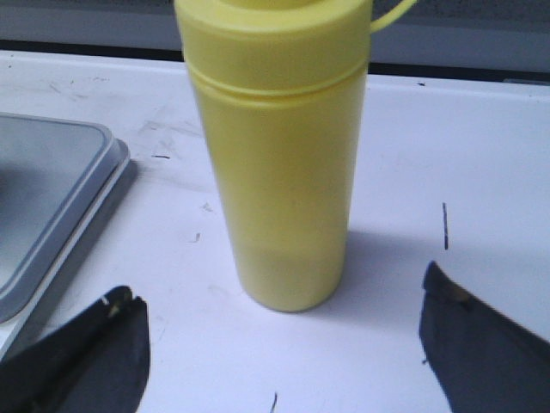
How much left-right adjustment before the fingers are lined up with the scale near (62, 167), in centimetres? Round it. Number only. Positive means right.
-14
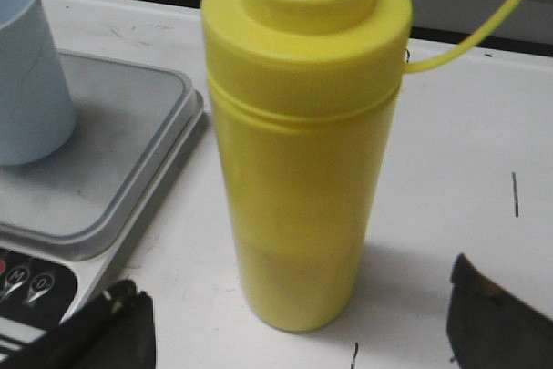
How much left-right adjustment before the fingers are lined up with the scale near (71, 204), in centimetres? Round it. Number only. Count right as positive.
-12
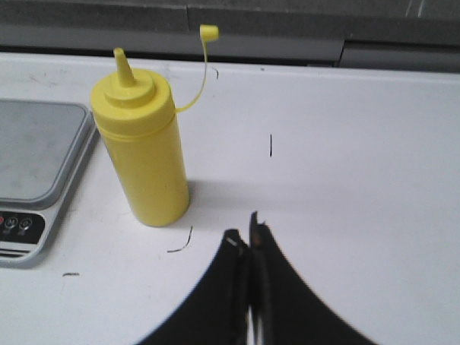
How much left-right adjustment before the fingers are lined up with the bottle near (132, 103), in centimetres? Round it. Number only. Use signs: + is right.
-8
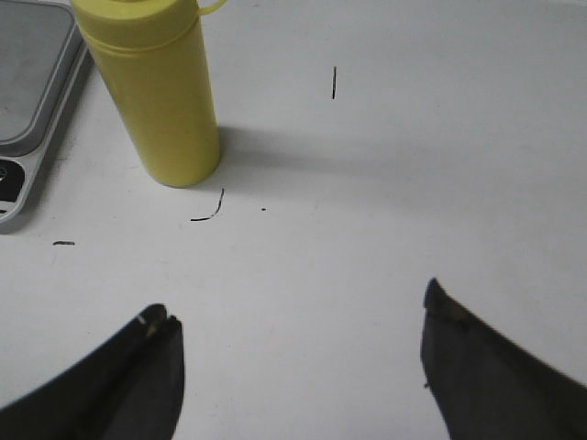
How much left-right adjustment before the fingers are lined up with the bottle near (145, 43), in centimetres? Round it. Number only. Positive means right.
-8
